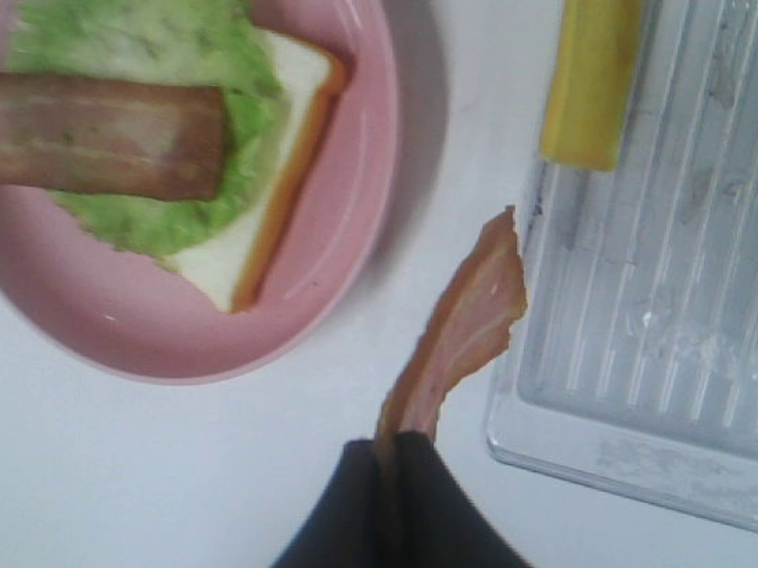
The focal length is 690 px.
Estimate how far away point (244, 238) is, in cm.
27.0
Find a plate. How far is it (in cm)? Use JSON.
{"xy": [139, 322], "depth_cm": 30.5}
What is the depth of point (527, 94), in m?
0.256
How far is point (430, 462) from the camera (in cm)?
10.5
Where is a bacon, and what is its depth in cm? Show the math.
Location: (83, 135)
Opposite edges: (87, 193), (97, 80)
Span in the image = sqrt((97 - 87)**2 + (193 - 80)**2) = 113 px
Real span ~ 4.4 cm
Distance from the camera = focal length * real span / span in the image = 690 * 4.4 / 113 = 26.9 cm
